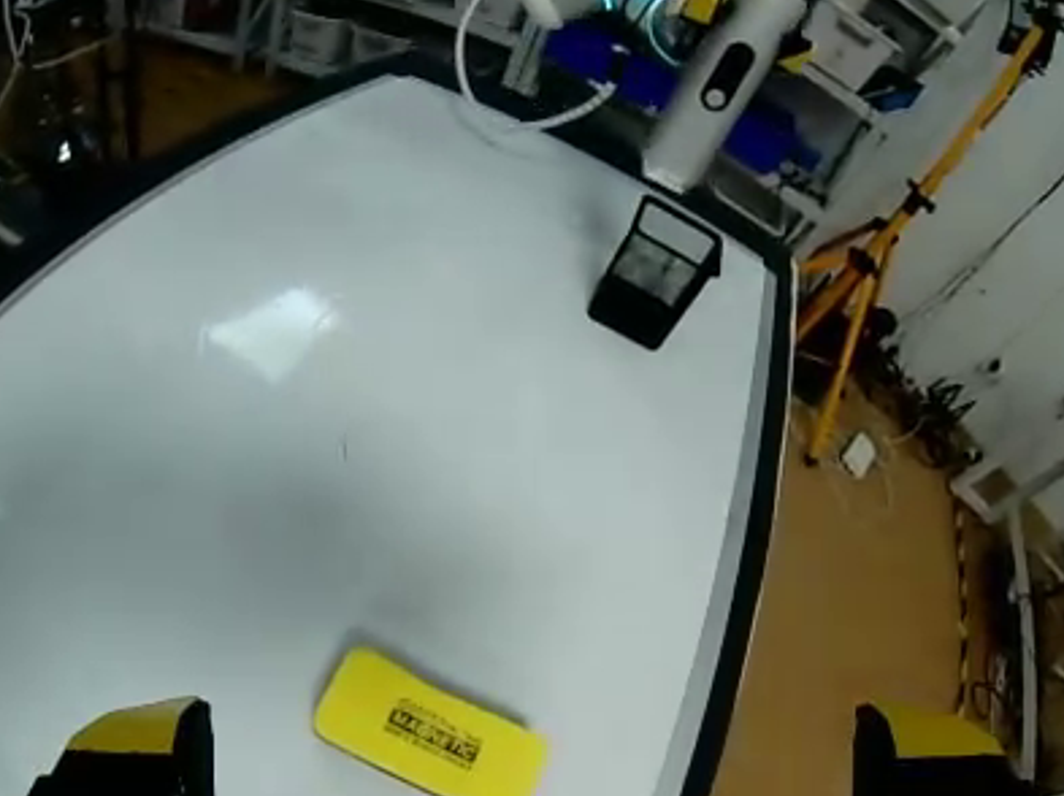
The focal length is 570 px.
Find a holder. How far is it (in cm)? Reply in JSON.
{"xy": [648, 277], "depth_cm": 43.7}
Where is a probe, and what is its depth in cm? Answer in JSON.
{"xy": [707, 74], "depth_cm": 30.7}
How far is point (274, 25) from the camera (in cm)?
173.8
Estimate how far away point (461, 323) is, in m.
0.426
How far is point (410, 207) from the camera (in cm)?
48.6
